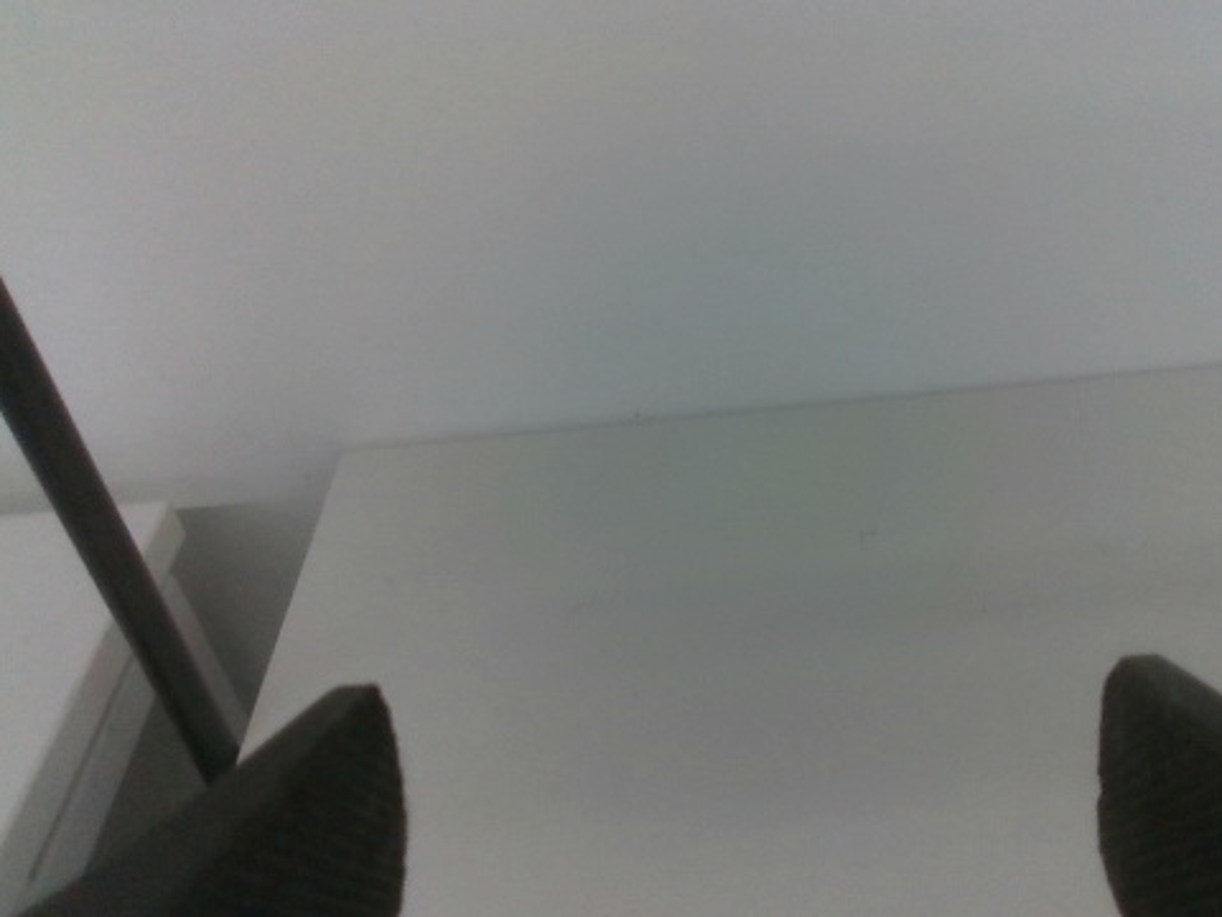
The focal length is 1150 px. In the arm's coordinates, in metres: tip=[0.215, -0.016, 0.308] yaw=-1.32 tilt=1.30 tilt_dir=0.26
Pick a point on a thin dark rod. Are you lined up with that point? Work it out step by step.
Thin dark rod: pixel (62, 472)
Where the gripper would land if lowered vertically: below the image
Gap right in the image ≈ -0.249 m
Gap up in the image ≈ 0.263 m
Image right, in the arm's axes = (cos(yaw), sin(yaw)) = (cos(-1.32), sin(-1.32)) = (0.248, -0.969)
Image up, in the arm's axes = (-sin(yaw), cos(yaw)) = (0.969, 0.248)
Move = gap right · image right + gap up · image up = -0.249 · (0.248, -0.969) + 0.263 · (0.969, 0.248) = (0.193, 0.307) m
Target = tip + move = (0.215, -0.016) + (0.193, 0.307) = (0.408, 0.291) m
Distance to move = √(0.193² + 0.307²) = 0.363 m
Lined up (within 0.02 m)? 0.363 ≥ 0.02, so no
